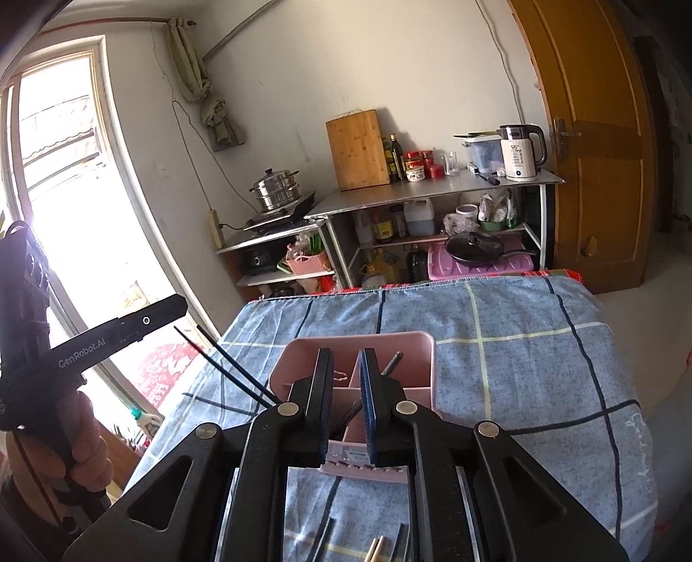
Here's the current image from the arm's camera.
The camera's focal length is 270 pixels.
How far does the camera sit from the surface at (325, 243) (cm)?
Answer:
approximately 128.1 cm
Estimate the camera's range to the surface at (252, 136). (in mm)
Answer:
approximately 1488 mm
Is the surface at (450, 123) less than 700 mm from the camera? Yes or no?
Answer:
no
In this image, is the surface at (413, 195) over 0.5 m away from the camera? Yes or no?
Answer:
yes
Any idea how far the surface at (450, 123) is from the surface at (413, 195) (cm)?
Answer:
approximately 58.9 cm
